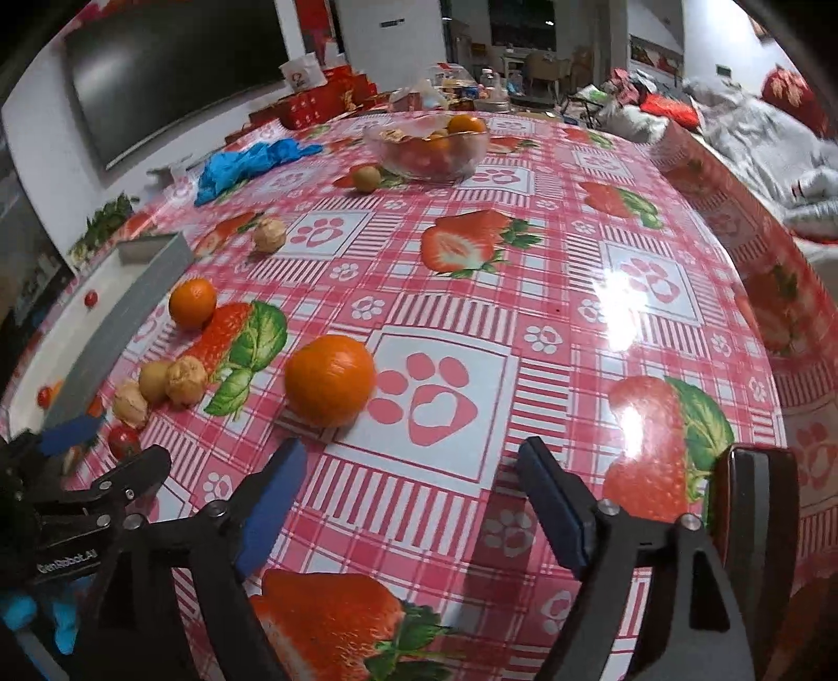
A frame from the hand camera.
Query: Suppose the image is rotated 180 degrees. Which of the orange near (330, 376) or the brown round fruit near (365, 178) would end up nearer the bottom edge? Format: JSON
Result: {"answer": "the brown round fruit"}
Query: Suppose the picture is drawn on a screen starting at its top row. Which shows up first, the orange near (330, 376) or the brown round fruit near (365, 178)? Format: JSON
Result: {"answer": "the brown round fruit"}
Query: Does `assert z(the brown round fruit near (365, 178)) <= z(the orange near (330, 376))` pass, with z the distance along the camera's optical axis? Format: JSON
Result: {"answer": "no"}
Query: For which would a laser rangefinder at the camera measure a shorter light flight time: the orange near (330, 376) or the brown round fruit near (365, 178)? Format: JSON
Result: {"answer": "the orange"}
